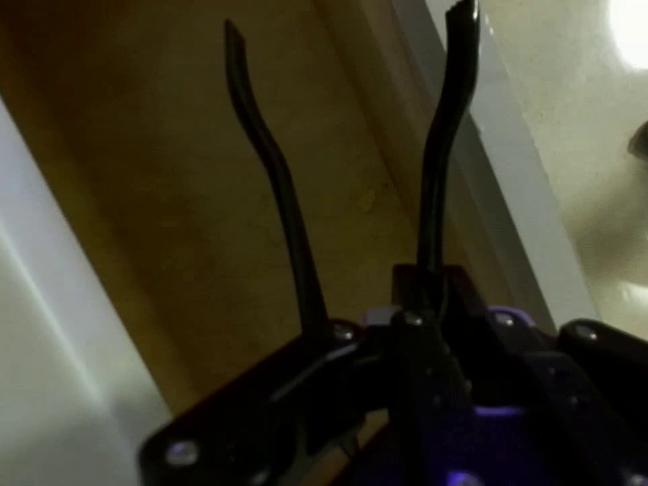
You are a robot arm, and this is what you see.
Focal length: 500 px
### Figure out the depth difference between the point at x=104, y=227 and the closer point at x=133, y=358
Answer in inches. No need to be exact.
5 in

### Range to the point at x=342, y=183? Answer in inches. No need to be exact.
12 in

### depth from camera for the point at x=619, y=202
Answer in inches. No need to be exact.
23 in

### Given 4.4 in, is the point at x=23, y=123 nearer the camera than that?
no

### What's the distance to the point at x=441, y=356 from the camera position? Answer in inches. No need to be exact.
4 in

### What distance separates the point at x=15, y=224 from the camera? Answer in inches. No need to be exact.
5 in

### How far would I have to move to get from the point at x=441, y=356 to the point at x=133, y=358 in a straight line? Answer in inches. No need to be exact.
4 in

